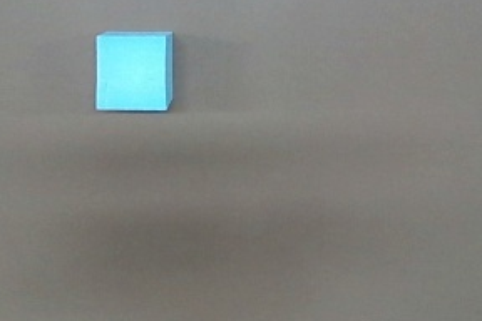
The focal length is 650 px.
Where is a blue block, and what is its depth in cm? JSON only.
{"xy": [134, 62], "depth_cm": 53.4}
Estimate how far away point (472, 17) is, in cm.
58.9
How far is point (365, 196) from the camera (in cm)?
61.5
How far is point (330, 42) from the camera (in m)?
0.592
